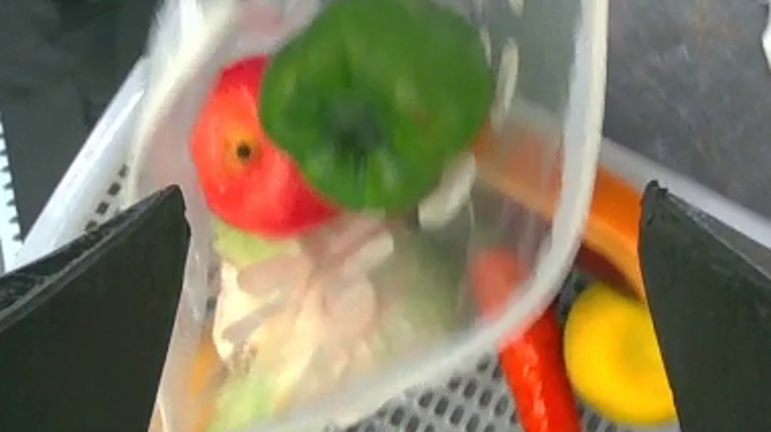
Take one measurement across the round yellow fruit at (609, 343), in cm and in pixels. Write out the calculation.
Physical size ≈ 6.7 cm
Endpoints: (594, 284), (630, 424)
Size in pixels = √((630 - 594)² + (424 - 284)²) = 145 px
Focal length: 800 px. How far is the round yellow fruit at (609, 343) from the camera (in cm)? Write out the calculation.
Distance from the camera = focal length · physical size / size in pixels = 800 · 6.7 / 145 = 37.0 cm
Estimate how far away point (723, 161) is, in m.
0.460
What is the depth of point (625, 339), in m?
0.381
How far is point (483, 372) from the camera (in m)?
0.436
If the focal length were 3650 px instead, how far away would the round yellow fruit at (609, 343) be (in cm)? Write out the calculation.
Distance from the camera = focal length · physical size / size in pixels = 3650 · 6.7 / 145 = 168.7 cm
